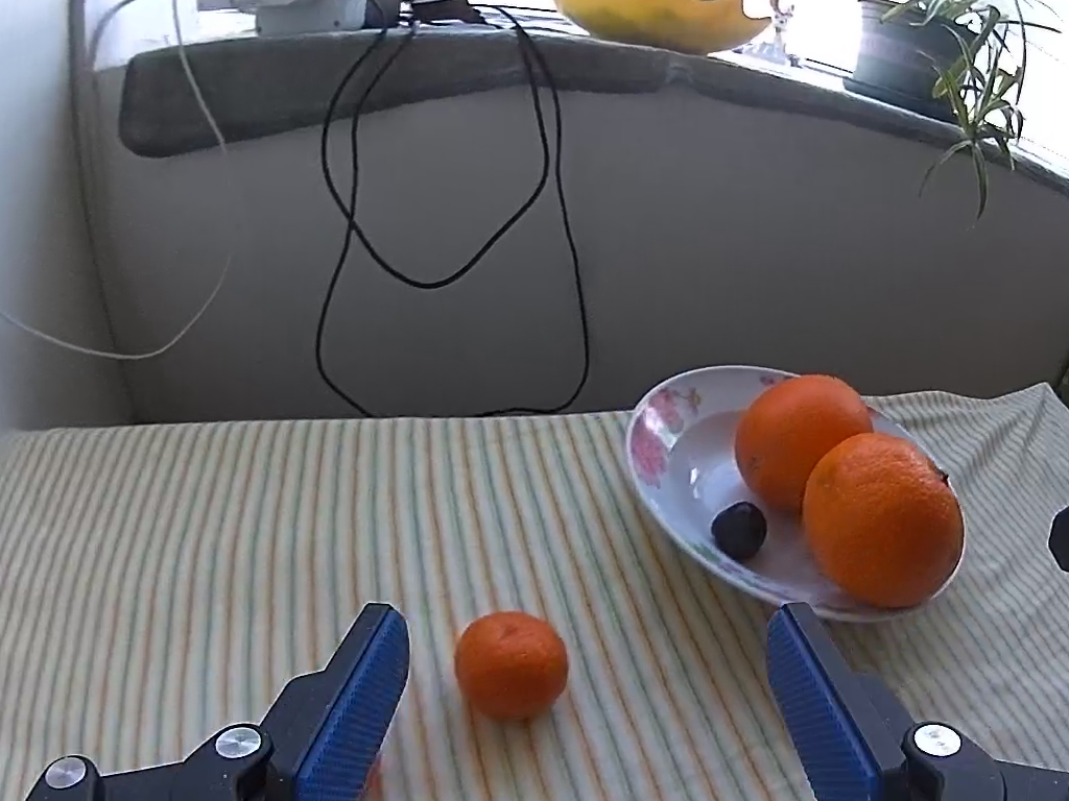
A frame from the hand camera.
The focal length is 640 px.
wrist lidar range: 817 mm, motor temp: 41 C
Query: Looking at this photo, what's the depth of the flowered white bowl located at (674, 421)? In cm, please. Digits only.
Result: 33.1
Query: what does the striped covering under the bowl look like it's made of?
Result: It looks like woven fabric, probably a cotton-type cloth.
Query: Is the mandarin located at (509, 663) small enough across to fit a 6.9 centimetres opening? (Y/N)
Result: Y
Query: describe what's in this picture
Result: A gripper's two fingers are over a striped cloth with a small orange fruit between them, a white flowered bowl holding two larger orange fruits and a small dark round item, and a windowsill behind with hanging cables and a plant.
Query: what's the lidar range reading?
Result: The wrist lidar range reads 817 mm.
